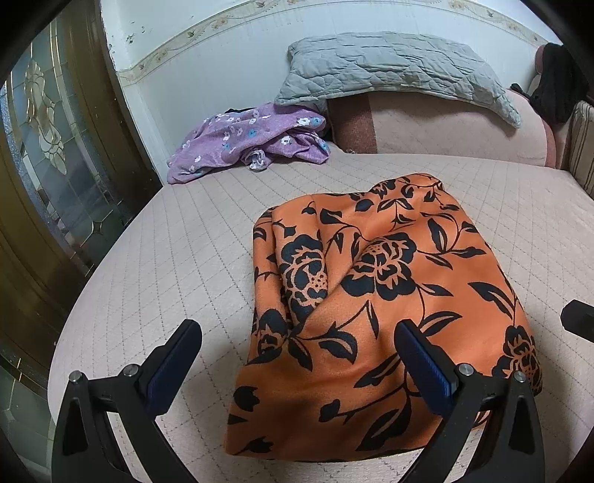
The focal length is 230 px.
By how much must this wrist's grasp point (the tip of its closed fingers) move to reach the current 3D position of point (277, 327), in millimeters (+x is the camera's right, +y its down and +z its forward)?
(-12, 13, 14)

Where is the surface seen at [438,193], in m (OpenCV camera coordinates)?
(0.168, -0.072, 0.225)

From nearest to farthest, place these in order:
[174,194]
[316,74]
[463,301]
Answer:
[463,301] < [316,74] < [174,194]

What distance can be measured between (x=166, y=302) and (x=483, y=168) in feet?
2.143

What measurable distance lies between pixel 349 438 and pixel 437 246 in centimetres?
16.1

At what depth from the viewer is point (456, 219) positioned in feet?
0.610

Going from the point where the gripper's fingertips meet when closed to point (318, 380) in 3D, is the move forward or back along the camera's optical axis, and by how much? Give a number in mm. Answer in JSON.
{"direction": "back", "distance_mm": 25}

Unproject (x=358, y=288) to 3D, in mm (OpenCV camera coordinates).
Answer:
(38, 20, 135)

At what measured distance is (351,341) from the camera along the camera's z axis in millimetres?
118

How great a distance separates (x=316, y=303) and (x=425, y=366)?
8.3cm

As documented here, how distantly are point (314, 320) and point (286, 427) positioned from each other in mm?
63

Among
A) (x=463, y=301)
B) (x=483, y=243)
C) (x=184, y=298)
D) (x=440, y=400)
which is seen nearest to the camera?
(x=440, y=400)

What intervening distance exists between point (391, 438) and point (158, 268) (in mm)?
359

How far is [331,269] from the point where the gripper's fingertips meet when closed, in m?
0.043

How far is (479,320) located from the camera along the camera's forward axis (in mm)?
113

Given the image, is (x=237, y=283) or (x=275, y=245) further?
(x=237, y=283)

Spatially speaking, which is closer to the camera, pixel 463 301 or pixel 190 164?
pixel 463 301

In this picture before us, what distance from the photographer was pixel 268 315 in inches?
5.89

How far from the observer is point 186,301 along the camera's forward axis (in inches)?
9.81

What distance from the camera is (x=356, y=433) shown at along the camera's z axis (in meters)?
0.085

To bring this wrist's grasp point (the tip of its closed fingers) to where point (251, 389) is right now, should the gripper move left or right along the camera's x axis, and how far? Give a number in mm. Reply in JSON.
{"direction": "left", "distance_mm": 22}

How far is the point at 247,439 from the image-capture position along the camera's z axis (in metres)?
0.082

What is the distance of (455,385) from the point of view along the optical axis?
0.055 metres

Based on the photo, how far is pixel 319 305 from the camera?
0.133 metres

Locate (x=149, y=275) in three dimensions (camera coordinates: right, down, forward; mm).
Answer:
(-231, 33, 302)

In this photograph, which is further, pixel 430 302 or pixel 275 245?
pixel 275 245

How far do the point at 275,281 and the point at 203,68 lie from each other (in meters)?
0.961
